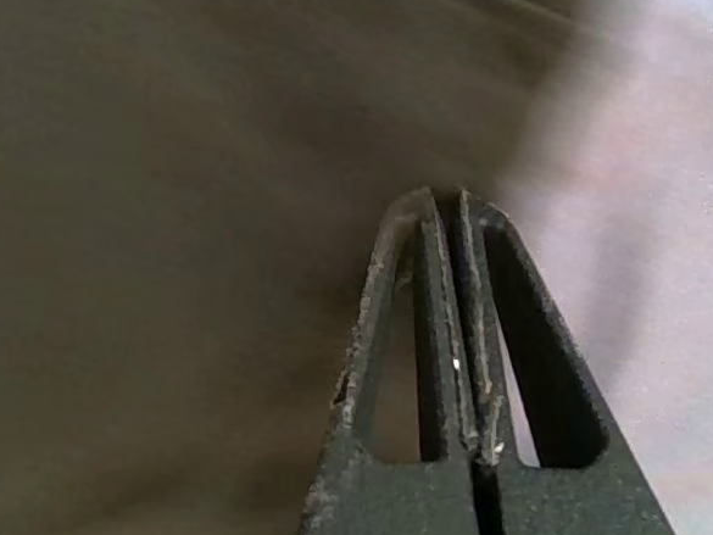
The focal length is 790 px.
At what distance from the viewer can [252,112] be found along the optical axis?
176 mm

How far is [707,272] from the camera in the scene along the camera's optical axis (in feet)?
0.668

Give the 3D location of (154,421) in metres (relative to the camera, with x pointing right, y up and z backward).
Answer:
(-0.045, -0.034, -0.176)

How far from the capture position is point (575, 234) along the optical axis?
197mm

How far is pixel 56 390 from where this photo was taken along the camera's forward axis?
175 mm

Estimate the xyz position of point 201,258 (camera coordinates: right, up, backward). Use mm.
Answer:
(-35, 2, -179)

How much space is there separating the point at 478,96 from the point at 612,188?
4.9 cm

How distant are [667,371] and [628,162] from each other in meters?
0.059

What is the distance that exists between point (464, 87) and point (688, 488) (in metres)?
0.134

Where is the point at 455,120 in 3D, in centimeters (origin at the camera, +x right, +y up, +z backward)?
(2.1, 3.2, -16.8)

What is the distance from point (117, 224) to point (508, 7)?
10.0 cm

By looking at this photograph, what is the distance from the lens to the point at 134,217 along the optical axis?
180 millimetres

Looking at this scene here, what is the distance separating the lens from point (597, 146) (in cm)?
19.0

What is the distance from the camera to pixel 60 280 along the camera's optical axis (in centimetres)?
17.8

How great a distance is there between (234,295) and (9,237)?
5.3 cm

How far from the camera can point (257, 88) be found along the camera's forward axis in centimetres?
17.5

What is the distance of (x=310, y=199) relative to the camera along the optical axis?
0.576 feet

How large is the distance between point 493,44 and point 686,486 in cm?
13.8
